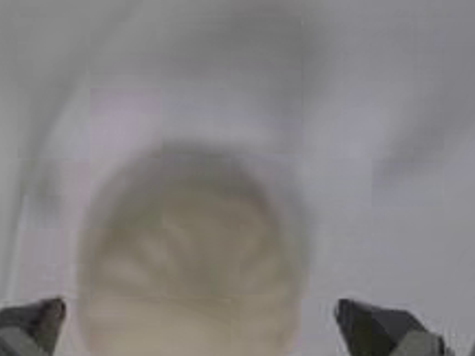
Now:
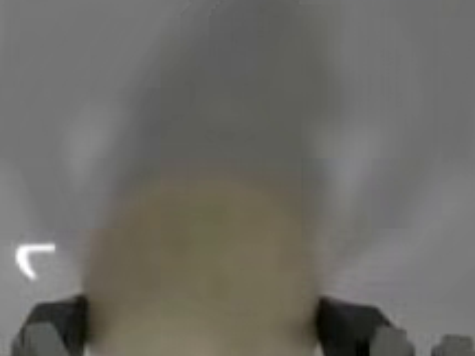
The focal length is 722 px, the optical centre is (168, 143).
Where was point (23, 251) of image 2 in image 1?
out of view
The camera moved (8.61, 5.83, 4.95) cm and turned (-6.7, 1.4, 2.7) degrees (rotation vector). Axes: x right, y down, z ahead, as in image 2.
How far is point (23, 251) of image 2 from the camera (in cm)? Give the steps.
Same point in image 1: out of view, so can't triangulate
Depth ≈ 25.0 cm
